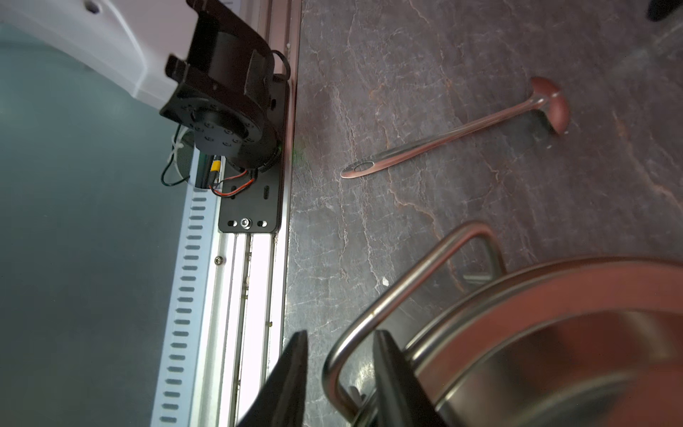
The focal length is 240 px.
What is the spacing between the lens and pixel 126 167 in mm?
307

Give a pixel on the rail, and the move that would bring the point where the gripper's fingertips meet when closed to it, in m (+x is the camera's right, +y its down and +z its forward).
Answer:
(259, 280), offset (-0.089, 0.025, 0.177)

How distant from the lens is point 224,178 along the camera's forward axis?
11.31 inches

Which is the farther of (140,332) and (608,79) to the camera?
(608,79)

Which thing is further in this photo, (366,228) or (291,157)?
(291,157)

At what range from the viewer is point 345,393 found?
0.322 ft

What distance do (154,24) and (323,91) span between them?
0.203 m

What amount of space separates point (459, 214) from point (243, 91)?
24.8 cm

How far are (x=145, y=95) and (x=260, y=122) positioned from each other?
0.073 metres

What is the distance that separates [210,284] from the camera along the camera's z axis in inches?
10.70

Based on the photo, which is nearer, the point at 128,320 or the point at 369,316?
the point at 369,316

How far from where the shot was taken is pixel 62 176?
308 millimetres

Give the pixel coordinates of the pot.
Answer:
[553,295]

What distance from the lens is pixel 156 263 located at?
0.280m

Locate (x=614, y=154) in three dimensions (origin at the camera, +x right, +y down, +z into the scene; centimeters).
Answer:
(33.0, -6.0, 28.3)

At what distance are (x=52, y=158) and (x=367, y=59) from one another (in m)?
0.434

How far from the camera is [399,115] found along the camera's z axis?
307 millimetres

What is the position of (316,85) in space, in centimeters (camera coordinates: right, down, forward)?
(-2.8, -15.4, 32.2)

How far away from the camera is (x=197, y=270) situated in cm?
27.6
